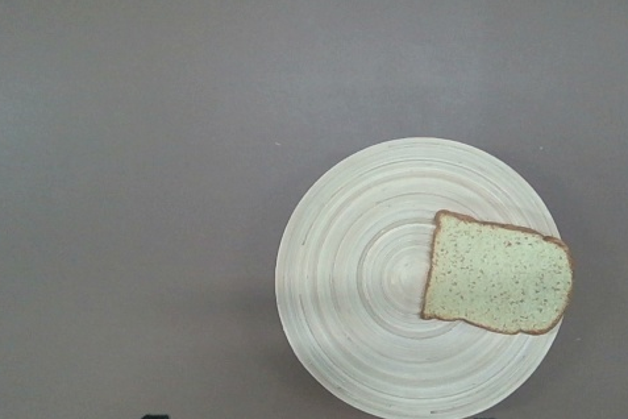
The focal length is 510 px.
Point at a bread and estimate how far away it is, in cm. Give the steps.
Position in the image: (502, 278)
Opposite edges: (430, 263), (570, 290)
Apparent size = √((570 - 430)² + (290 - 263)²) = 143 px
Physical size ≈ 13.8 cm
Depth = focal length · physical size / apparent size = 510 · 13.8 / 143 = 49.2 cm
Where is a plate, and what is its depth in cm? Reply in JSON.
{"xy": [353, 261], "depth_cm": 54.8}
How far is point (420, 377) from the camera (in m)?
0.549
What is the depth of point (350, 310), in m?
0.552
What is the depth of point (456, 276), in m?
0.524
